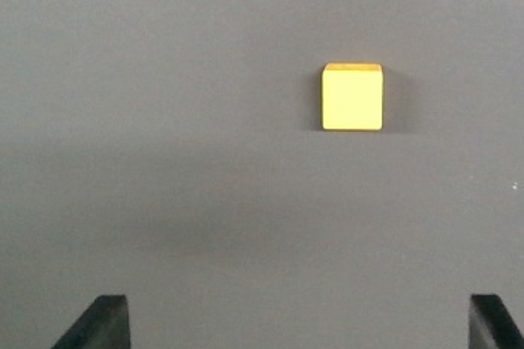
Is the width of the block above 11cm? nope
How far into the scene is the block, counting from the camera? I need it in centimetres. 49.0cm
